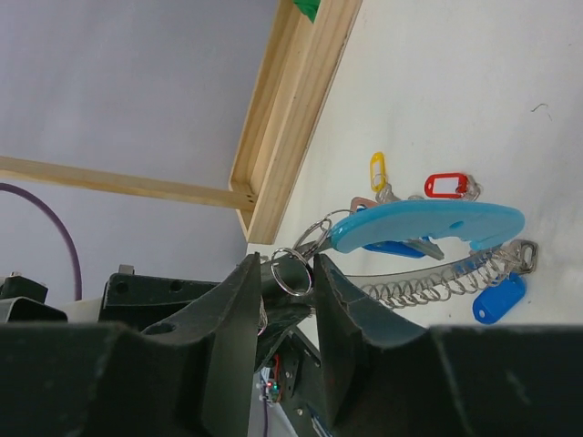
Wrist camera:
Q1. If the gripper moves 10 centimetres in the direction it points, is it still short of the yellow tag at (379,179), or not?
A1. Yes

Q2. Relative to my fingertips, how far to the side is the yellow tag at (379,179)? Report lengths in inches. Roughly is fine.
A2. 4 inches right

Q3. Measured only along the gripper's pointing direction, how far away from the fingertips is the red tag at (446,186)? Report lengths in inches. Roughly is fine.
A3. 5 inches

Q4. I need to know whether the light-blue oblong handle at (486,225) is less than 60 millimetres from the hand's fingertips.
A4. No

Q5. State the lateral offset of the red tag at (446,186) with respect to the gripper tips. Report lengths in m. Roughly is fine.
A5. 0.14 metres right

